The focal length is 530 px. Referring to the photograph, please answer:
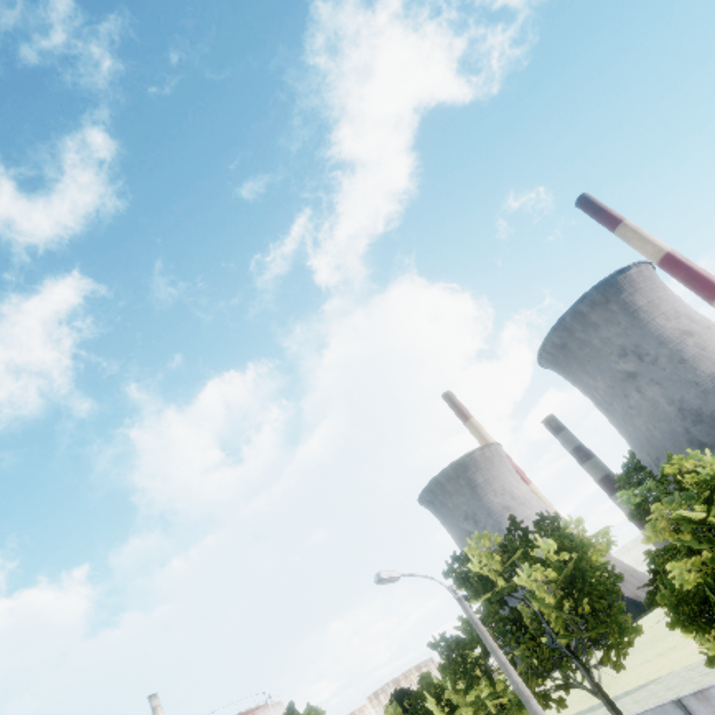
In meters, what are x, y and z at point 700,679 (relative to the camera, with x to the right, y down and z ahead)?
(20.50, 19.83, 33.20)

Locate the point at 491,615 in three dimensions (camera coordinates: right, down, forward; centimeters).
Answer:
(576, 1159, 2333)

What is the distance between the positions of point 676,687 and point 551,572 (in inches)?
955

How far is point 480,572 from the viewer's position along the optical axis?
21217 millimetres

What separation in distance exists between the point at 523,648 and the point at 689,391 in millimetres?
78295

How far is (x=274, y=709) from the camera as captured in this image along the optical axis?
2867 inches

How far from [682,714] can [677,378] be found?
82763mm

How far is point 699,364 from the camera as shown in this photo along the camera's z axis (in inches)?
3375

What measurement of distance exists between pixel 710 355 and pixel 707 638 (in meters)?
84.4

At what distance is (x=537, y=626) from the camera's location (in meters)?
23.1

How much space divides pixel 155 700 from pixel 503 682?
6961 centimetres

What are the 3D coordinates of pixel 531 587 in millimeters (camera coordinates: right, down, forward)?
(5898, 8164, 18638)

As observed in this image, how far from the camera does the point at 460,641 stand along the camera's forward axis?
19986 millimetres

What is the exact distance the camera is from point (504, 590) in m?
20.2

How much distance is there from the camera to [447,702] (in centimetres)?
2921

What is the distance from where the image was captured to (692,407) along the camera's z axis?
83.6 metres

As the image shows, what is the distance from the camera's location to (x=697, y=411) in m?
83.0
